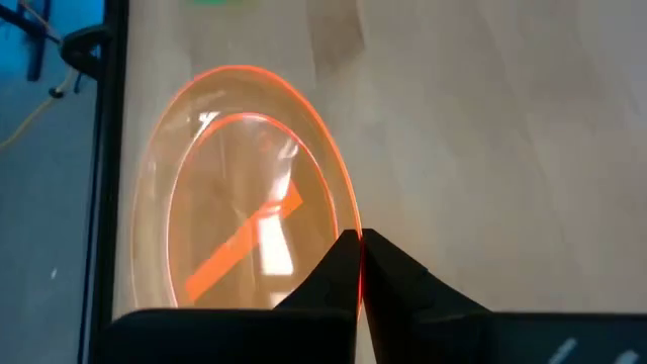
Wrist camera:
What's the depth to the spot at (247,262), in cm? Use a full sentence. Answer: From the look of it, the spot at (247,262) is 14.7 centimetres from the camera.
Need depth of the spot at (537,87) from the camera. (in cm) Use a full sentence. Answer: The camera sees the spot at (537,87) at a depth of 22.4 centimetres.
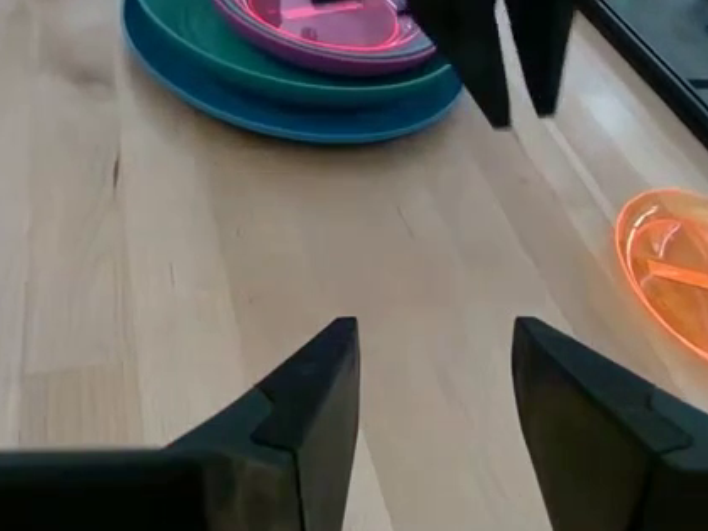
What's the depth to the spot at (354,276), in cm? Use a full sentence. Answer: From the look of it, the spot at (354,276) is 30.6 centimetres from the camera.
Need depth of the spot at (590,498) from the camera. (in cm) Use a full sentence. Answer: The camera sees the spot at (590,498) at a depth of 7.3 centimetres.
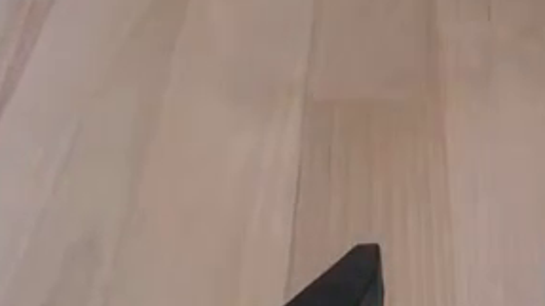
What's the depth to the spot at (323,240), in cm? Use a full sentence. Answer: From the look of it, the spot at (323,240) is 17.4 centimetres from the camera.
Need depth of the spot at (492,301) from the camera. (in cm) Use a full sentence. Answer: The camera sees the spot at (492,301) at a depth of 15.7 centimetres.
